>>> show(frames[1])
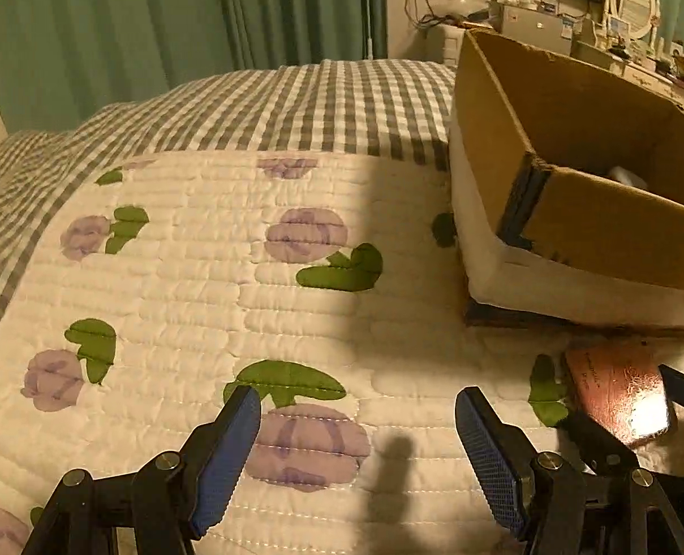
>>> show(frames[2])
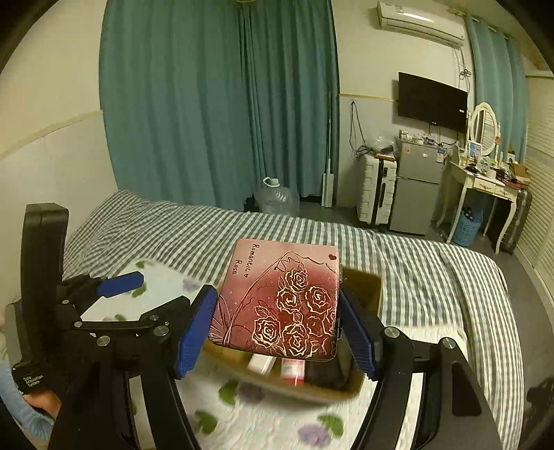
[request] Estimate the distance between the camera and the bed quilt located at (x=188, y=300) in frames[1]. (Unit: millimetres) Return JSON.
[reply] {"value_mm": 172}
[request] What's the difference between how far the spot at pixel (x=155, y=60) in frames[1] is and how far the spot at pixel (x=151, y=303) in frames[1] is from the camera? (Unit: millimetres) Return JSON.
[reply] {"value_mm": 844}
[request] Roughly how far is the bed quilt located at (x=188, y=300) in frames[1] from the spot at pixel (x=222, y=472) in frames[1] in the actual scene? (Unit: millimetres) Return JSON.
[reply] {"value_mm": 113}
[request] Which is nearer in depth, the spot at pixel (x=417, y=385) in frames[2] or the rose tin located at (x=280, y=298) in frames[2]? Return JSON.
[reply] {"value": "rose tin located at (x=280, y=298) in frames[2]"}
